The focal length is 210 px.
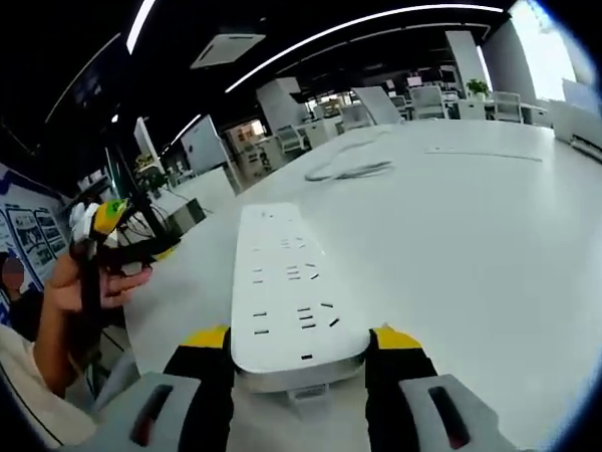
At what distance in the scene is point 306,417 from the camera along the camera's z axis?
79 millimetres

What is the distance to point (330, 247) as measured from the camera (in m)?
0.215

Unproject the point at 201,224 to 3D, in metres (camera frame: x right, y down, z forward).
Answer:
(-0.234, -0.005, 0.458)

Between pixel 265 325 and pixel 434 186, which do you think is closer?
pixel 265 325

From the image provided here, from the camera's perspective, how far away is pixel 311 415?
7.9cm

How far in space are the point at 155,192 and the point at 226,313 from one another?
305.6 centimetres

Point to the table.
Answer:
(502,241)

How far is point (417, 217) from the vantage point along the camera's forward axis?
0.206 metres

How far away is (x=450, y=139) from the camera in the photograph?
16.76 inches

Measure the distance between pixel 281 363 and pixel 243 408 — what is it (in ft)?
0.204

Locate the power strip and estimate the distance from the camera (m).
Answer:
(289, 291), 0.119 m

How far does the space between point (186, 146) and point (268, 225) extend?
291.1 cm

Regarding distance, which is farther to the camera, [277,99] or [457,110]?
[277,99]

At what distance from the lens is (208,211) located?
70.77 inches

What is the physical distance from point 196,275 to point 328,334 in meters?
0.228

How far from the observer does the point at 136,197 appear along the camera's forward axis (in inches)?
28.07

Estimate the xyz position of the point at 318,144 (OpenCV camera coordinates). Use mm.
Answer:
(298, -1397, 3420)

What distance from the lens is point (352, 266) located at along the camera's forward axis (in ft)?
0.586

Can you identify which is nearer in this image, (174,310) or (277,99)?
(174,310)
